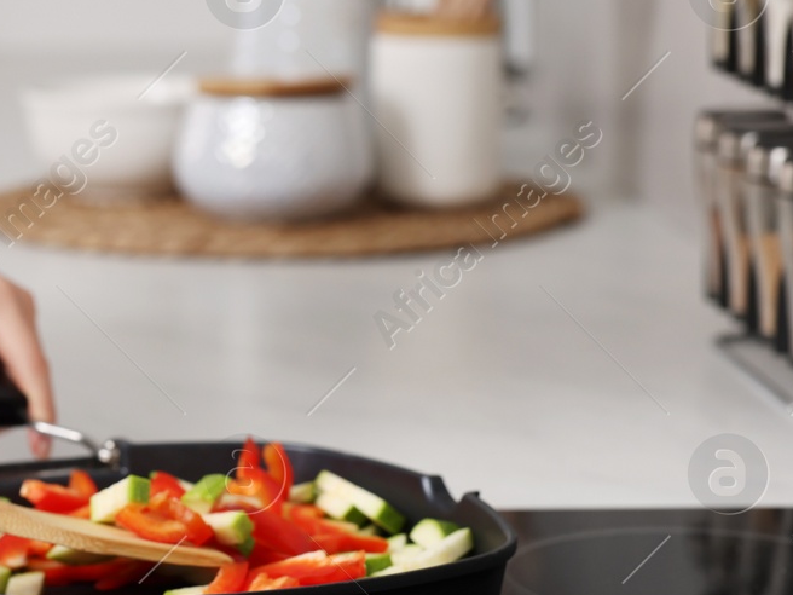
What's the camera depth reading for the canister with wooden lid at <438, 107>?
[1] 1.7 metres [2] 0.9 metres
[1] 1.7 metres

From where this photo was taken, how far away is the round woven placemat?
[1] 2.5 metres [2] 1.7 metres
[2] 1.7 metres

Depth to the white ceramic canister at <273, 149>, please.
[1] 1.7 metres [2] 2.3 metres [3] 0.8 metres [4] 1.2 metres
[1] 1.7 metres

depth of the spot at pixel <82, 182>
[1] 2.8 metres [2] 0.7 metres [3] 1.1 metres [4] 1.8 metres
[4] 1.8 metres

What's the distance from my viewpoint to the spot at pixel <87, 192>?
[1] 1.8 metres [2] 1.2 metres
[1] 1.8 metres

